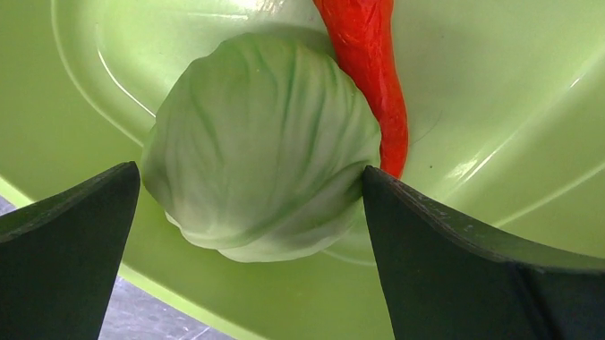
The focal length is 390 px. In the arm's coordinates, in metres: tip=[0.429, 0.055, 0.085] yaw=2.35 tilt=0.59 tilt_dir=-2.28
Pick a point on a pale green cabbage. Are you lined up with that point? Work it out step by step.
Pale green cabbage: at (263, 157)
Spot straight below the gripper: (249, 172)
Gap right in the picture ≈ 0.006 m
Gap up in the picture ≈ 0.012 m
Picture right, in the arm's axes = (cos(yaw), sin(yaw)) = (cos(2.35), sin(2.35)) = (-0.703, 0.711)
Picture up, in the arm's axes = (-sin(yaw), cos(yaw)) = (-0.711, -0.703)
Move = gap right × picture right + gap up × picture up = 0.006 × (-0.703, 0.711) + 0.012 × (-0.711, -0.703) = (-0.013, -0.004) m
Target = tip + move = (0.429, 0.055) + (-0.013, -0.004) = (0.416, 0.051) m
Distance to move = √((-0.013)² + (-0.004)²) = 0.014 m
Lined up (within 0.02 m)? 0.014 < 0.02, so yes
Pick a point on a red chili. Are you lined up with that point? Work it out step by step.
Red chili: at (357, 27)
Spot straight below the gripper: (249, 172)
Gap right in the picture ≈ 0.041 m
Gap up in the picture ≈ 0.053 m
Picture right, in the arm's axes = (cos(yaw), sin(yaw)) = (cos(2.35), sin(2.35)) = (-0.703, 0.711)
Picture up, in the arm's axes = (-sin(yaw), cos(yaw)) = (-0.711, -0.703)
Move = gap right × picture right + gap up × picture up = 0.041 × (-0.703, 0.711) + 0.053 × (-0.711, -0.703) = (-0.067, -0.008) m
Target = tip + move = (0.429, 0.055) + (-0.067, -0.008) = (0.362, 0.047) m
Distance to move = √((-0.067)² + (-0.008)²) = 0.067 m
Lined up (within 0.02 m)? 0.067 ≥ 0.02, so no
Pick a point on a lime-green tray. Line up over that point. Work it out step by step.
Lime-green tray: at (514, 45)
Spot straight below the gripper: (249, 172)
Gap right in the picture ≈ 0.124 m
Gap up in the picture ≈ 0.045 m
Picture right, in the arm's axes = (cos(yaw), sin(yaw)) = (cos(2.35), sin(2.35)) = (-0.703, 0.711)
Picture up, in the arm's axes = (-sin(yaw), cos(yaw)) = (-0.711, -0.703)
Move = gap right × picture right + gap up × picture up = 0.124 × (-0.703, 0.711) + 0.045 × (-0.711, -0.703) = (-0.119, 0.057) m
Target = tip + move = (0.429, 0.055) + (-0.119, 0.057) = (0.310, 0.112) m
Distance to move = √((-0.119)² + 0.057²) = 0.132 m
Lined up to begin with (within 0.02 m)? 0.132 ≥ 0.02, so no
